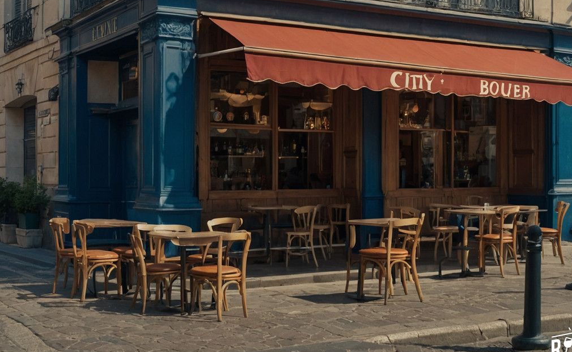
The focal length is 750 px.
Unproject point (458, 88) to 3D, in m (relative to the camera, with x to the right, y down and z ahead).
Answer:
(2.35, -1.20, 10.25)

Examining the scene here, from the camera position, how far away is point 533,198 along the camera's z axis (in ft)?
44.0

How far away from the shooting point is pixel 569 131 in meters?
13.4

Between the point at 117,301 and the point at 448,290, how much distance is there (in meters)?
3.88

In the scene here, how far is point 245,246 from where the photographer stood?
734 centimetres

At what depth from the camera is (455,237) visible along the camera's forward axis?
42.3 ft

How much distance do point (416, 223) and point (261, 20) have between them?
3.81 m

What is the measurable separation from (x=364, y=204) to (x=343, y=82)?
300 cm

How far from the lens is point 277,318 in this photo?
7.37m

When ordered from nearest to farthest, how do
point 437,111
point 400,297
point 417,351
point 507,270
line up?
point 417,351, point 400,297, point 507,270, point 437,111

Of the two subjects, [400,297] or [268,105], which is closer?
[400,297]

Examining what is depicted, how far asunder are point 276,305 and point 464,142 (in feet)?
21.8

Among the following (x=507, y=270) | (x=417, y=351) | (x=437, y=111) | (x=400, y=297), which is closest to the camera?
(x=417, y=351)

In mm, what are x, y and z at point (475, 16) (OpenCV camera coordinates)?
(3077, -2587, 12232)

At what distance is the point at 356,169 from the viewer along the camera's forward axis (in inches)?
472

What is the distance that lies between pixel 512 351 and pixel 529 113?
316 inches

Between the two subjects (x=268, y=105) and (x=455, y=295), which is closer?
(x=455, y=295)

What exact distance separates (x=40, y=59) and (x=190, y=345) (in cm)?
929

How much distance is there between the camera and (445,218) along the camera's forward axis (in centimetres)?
1248

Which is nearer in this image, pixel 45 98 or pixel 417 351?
pixel 417 351

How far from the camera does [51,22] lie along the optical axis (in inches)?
526

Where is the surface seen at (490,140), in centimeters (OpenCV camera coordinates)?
(369, -64, 1370)

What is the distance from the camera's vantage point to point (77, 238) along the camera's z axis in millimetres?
11338
